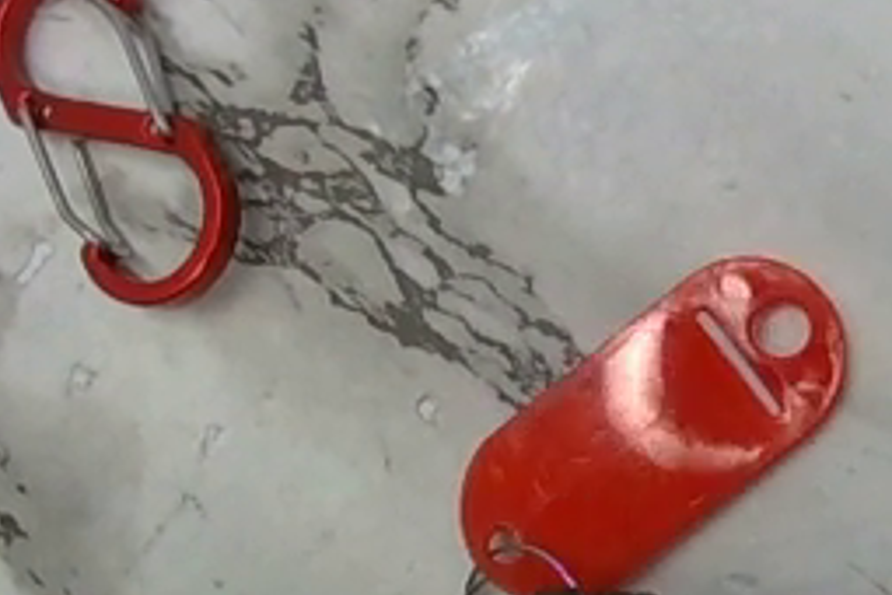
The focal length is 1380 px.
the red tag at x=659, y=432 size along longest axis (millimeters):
50
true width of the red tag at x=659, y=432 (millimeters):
23
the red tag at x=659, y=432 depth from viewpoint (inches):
6.0
